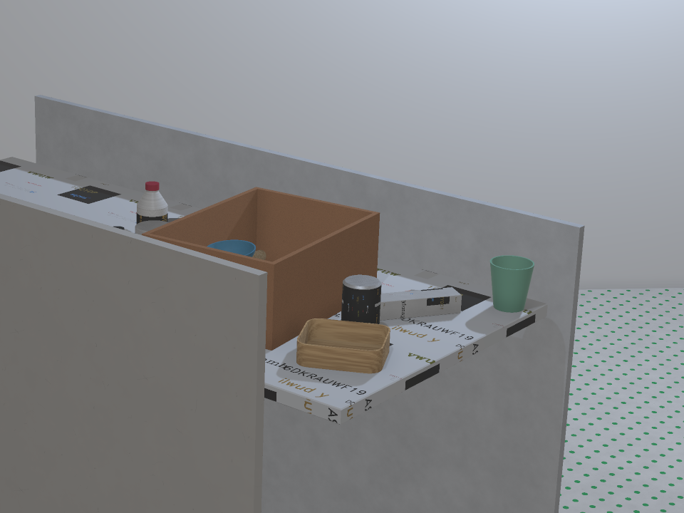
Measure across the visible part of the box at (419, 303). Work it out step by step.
Physical size ≈ 5.5 cm
Opposite edges: (419, 290), (421, 317)
Apparent size = √((421 − 419)² + (317 − 290)²) = 27 px
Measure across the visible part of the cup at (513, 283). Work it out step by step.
Physical size ≈ 7.5 cm
Opposite edges: (491, 283), (529, 283)
Apparent size = 529 − 491 = 38 px
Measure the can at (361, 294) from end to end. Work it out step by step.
Physical size ≈ 9.0 cm
Opposite edges: (360, 321), (362, 275)
Apparent size = √((362 − 360)² + (321 − 275)²) = 46 px
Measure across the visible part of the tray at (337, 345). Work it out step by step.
Physical size ≈ 17.3 cm
Opposite edges: (297, 341), (388, 350)
Apparent size = √((388 − 297)² + (350 − 341)²) = 91 px
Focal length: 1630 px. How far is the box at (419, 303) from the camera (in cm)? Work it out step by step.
Distance = focal length × physical size / apparent size = 1630 × 5.5 / 27 = 332.0 cm
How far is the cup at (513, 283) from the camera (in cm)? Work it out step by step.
Distance = focal length × physical size / apparent size = 1630 × 7.5 / 38 = 321.7 cm
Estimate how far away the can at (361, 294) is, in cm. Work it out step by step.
Distance = focal length × physical size / apparent size = 1630 × 9.0 / 46 = 318.9 cm
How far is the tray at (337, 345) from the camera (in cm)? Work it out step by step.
Distance = focal length × physical size / apparent size = 1630 × 17.3 / 91 = 309.9 cm
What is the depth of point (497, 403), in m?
3.586
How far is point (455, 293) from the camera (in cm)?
325.7
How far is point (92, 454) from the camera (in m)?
2.843
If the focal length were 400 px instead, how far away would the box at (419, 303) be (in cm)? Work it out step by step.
Distance = focal length × physical size / apparent size = 400 × 5.5 / 27 = 81.5 cm
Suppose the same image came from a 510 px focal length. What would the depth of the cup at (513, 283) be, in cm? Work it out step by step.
Distance = focal length × physical size / apparent size = 510 × 7.5 / 38 = 100.7 cm
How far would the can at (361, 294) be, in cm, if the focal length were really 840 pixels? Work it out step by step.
Distance = focal length × physical size / apparent size = 840 × 9.0 / 46 = 164.3 cm
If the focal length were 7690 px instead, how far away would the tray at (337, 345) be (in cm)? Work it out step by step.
Distance = focal length × physical size / apparent size = 7690 × 17.3 / 91 = 1461.9 cm
